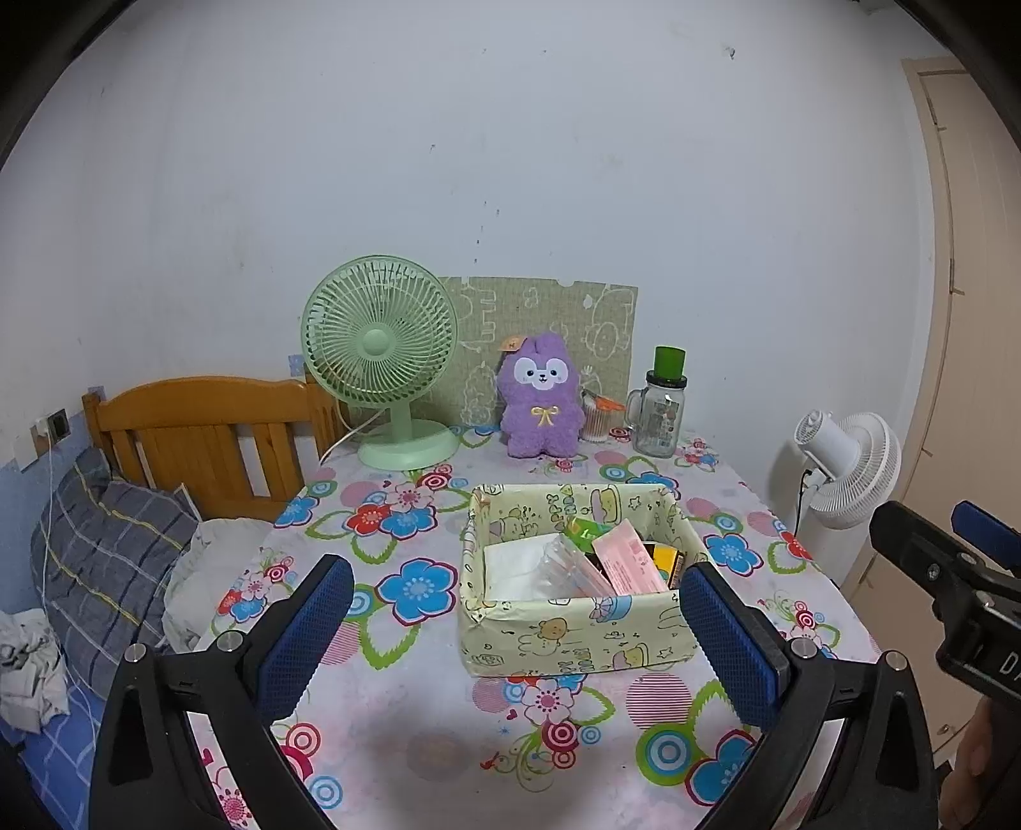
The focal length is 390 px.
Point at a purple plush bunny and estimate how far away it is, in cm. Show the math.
Location: (541, 404)
Opposite edges: (501, 399), (580, 392)
Size in pixels = sqrt((580 - 501)^2 + (399 - 392)^2) = 79 px
Actual size ≈ 13.3 cm
Depth = focal length * actual size / size in pixels = 390 * 13.3 / 79 = 65.7 cm
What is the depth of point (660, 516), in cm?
36.9
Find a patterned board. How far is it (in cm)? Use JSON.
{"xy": [575, 320], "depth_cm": 69.7}
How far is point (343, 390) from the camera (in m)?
0.51
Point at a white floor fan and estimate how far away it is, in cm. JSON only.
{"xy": [843, 467], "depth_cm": 63.7}
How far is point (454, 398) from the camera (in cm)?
74.7
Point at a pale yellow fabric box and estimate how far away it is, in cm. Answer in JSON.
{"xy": [575, 633], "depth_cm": 24.8}
